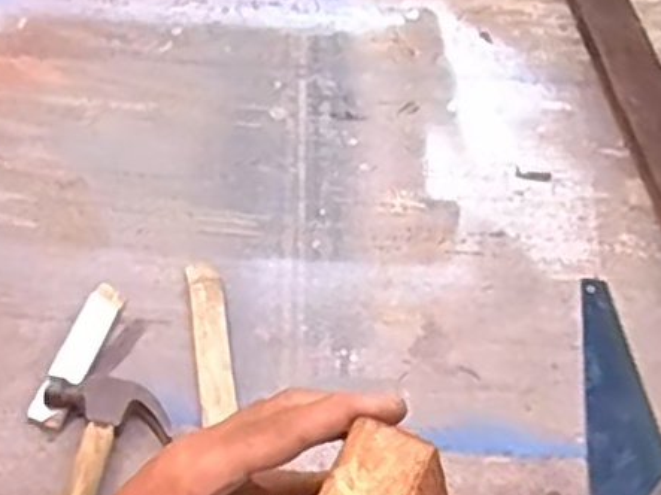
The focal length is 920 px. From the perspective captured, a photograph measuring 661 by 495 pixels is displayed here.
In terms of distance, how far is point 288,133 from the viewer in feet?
3.651

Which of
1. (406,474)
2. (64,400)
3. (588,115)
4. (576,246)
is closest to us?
(406,474)

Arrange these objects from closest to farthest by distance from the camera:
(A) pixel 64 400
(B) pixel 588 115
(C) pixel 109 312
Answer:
(A) pixel 64 400 → (C) pixel 109 312 → (B) pixel 588 115

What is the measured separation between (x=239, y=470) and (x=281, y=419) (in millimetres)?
26

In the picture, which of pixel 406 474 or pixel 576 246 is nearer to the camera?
pixel 406 474

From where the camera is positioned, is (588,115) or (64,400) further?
(588,115)

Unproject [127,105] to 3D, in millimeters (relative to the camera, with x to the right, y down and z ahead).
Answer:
(-249, -174, 1120)

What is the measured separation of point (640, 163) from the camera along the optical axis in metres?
1.127

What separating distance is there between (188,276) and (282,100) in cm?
30.3

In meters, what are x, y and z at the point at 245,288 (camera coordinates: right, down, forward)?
(-0.090, 0.043, 0.955)

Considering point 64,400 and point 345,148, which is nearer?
point 64,400

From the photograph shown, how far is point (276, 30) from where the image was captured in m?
1.240

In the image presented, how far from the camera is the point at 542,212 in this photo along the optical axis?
1073 mm

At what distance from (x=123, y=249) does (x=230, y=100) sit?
25.7cm

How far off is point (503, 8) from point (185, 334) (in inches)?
26.37

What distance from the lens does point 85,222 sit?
3.280ft

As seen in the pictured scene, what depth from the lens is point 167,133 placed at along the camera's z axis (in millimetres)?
1089

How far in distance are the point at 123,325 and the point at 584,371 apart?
0.451 metres

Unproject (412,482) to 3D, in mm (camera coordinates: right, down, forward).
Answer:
(29, 86, 340)

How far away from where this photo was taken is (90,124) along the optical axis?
42.98 inches

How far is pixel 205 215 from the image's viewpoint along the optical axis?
1016 mm

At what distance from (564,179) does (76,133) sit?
22.25 inches

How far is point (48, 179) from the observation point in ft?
3.381
